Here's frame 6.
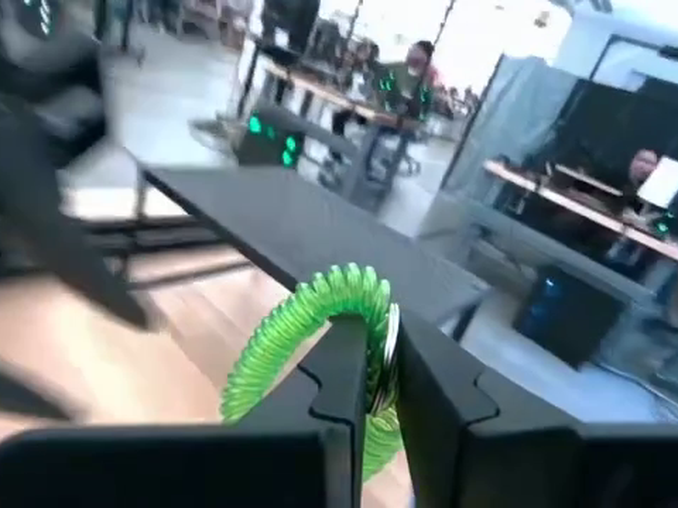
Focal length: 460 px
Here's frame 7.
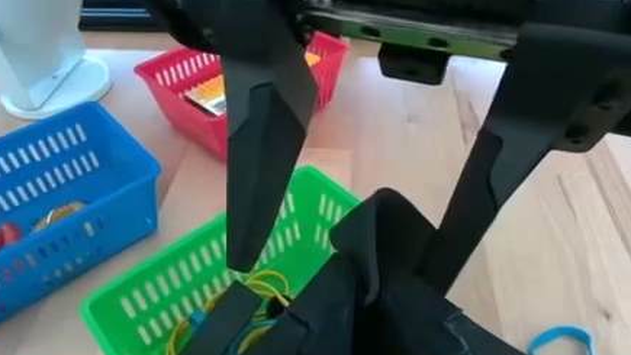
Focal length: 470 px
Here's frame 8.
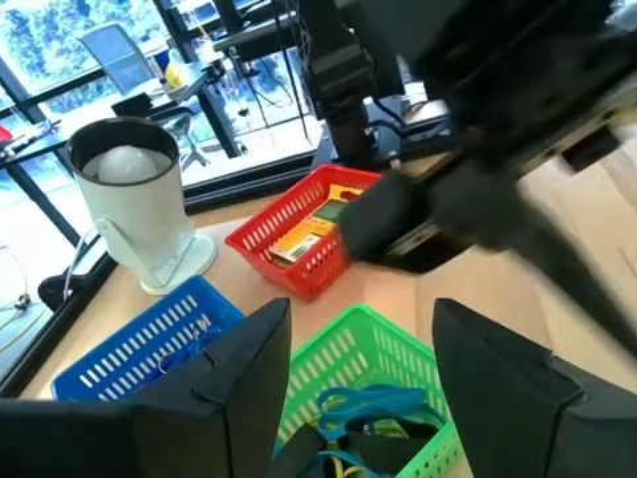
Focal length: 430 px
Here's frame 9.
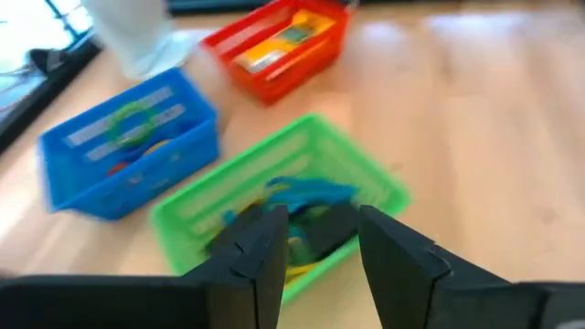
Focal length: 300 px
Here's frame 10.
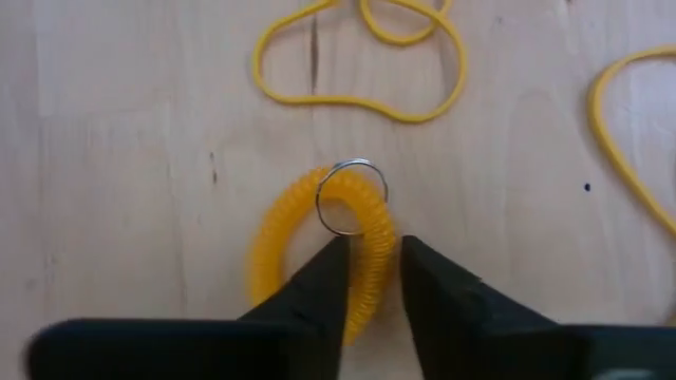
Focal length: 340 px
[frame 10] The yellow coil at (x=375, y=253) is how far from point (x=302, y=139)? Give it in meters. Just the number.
0.04

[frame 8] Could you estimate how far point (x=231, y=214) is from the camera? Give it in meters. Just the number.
0.63

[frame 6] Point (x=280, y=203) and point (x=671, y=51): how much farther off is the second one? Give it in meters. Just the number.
2.45

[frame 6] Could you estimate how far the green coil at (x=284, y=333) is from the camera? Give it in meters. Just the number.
0.10

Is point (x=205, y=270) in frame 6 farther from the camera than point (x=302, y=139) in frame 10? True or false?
True.

